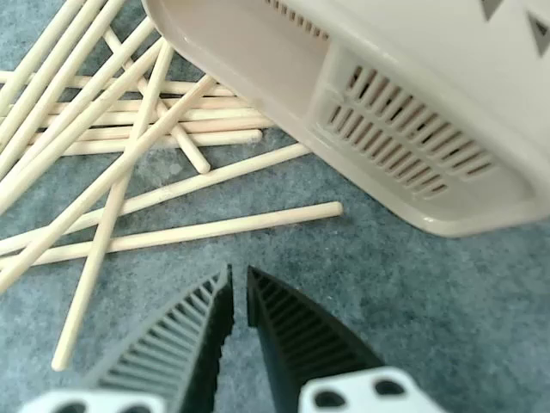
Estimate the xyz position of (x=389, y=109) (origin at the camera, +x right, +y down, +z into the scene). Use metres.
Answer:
(0.033, -0.028, 0.110)

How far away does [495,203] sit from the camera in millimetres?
113

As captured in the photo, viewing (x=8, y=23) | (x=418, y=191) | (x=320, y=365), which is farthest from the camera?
(x=8, y=23)

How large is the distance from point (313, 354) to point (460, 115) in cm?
6.3

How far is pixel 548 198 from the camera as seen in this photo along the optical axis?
0.299ft

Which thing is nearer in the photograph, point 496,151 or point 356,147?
point 496,151

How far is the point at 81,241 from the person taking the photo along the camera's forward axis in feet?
0.517

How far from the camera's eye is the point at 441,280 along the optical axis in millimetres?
146

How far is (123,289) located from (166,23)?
0.358ft

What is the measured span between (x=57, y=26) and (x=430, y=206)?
18.2cm

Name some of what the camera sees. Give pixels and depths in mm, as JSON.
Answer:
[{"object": "basket", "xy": [412, 129], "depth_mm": 110}, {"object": "wooden chopsticks", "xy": [130, 146], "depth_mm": 162}, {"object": "grey tabletop", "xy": [412, 292], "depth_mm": 145}]

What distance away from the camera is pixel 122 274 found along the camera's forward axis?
153 mm

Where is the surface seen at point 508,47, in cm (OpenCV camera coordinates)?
(5.6, -3.8, 9.2)

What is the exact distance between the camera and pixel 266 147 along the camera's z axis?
16.4cm

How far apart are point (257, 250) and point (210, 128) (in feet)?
0.183

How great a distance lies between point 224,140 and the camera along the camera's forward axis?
0.163 meters

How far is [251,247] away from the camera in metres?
0.153

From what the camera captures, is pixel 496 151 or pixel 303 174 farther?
pixel 303 174
